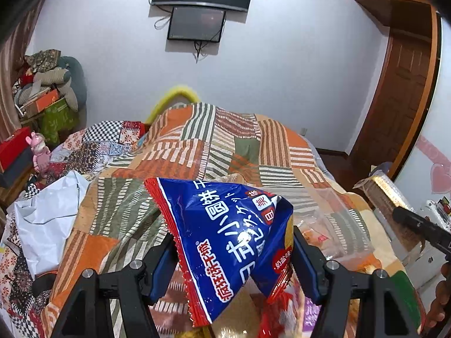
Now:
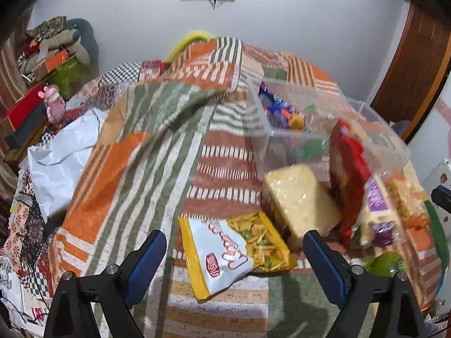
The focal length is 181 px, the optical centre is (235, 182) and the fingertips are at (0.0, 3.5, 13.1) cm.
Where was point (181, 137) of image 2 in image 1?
[143, 246]
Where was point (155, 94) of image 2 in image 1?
[121, 193]
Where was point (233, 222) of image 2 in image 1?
out of view
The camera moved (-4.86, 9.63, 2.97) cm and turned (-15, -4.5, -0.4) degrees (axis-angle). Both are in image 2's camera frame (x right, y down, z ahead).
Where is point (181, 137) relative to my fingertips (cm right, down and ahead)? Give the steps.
Same point in image 1: (143, 246)
Lens distortion: too large to triangulate
Estimated depth ≈ 24.7 cm
Right of the camera ≈ -7.7 cm
Down from the camera ≈ -6.5 cm
From the fingertips = (right, down, depth) − fingertips = (-7.7, -6.5, 24.7) − (0.0, 3.5, 13.1) = (-7.7, -10.0, 11.6) cm
Is that point where the fingertips would close? no
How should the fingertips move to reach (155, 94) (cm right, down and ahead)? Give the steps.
Same point in image 1: (121, 193)
Lens distortion: too large to triangulate
Estimated depth ≈ 26.7 cm
Right of the camera ≈ -13.9 cm
Down from the camera ≈ -15.2 cm
From the fingertips = (right, down, depth) − fingertips = (-13.9, -15.2, 26.7) − (0.0, 3.5, 13.1) = (-13.9, -18.7, 13.6) cm
Is that point where the fingertips would close? no
